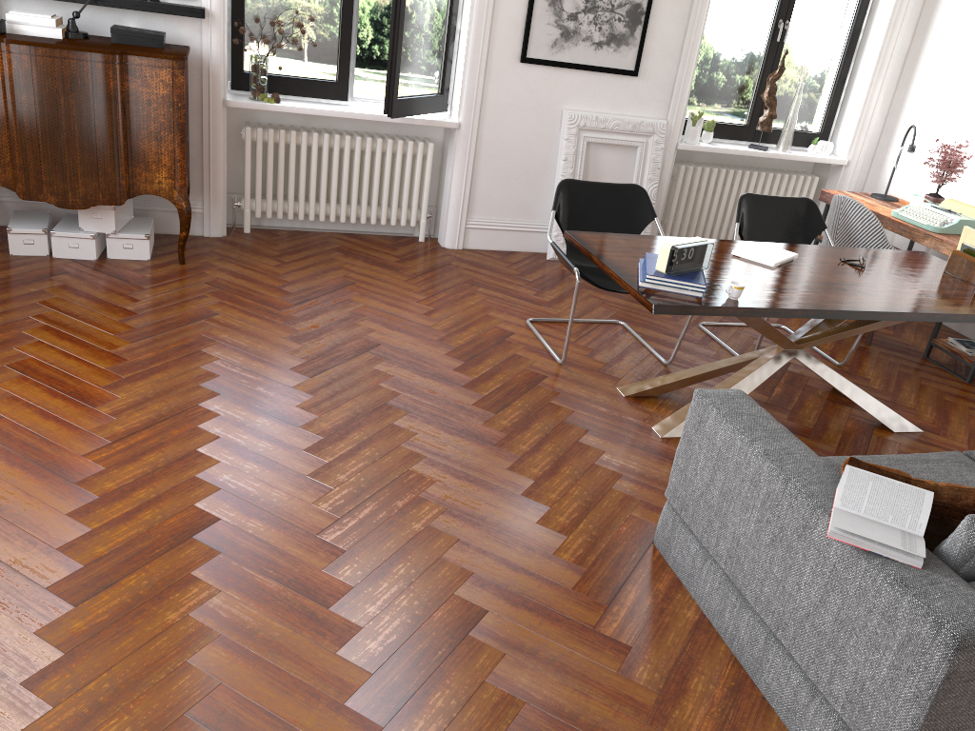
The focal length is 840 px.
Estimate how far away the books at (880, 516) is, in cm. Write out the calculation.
Edges: (834, 499), (925, 529)
Actual size ≈ 25.1 cm
Size in the image = sqrt((925 - 834)^2 + (529 - 499)^2) = 96 px
Depth = focal length * actual size / size in the image = 840 * 25.1 / 96 = 219.6 cm
